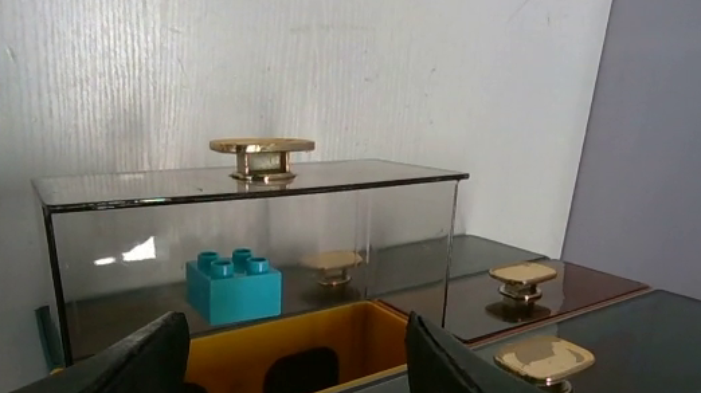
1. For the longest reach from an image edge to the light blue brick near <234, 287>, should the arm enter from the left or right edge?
right
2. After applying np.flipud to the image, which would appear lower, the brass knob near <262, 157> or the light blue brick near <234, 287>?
the brass knob
